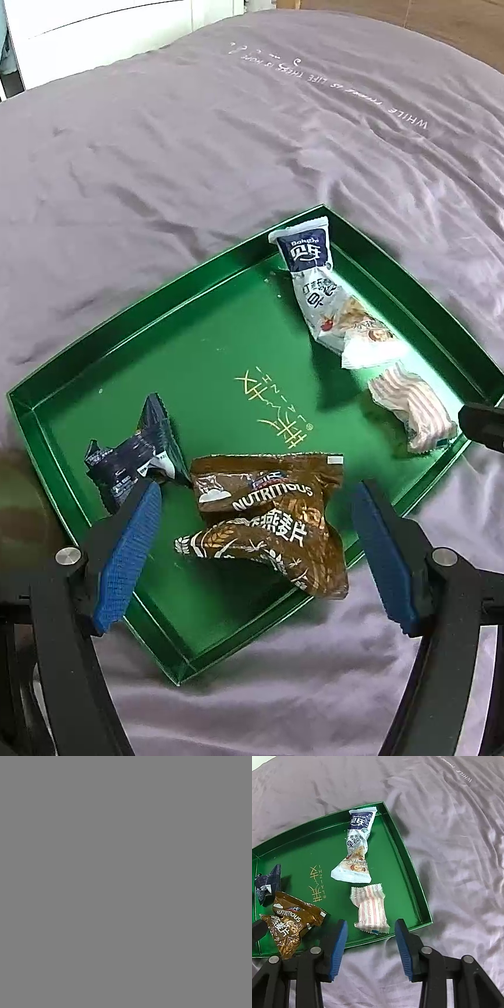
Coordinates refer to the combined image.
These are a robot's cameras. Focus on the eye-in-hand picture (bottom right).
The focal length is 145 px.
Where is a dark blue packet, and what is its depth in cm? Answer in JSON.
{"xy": [268, 883], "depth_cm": 19.3}
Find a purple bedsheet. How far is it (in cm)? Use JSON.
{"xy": [469, 846], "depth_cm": 22.1}
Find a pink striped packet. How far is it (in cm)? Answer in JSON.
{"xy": [372, 909], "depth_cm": 18.5}
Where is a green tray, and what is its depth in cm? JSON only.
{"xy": [399, 841], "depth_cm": 21.5}
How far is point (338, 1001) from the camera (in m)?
0.154
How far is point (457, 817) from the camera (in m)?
0.242
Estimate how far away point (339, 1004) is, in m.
0.153
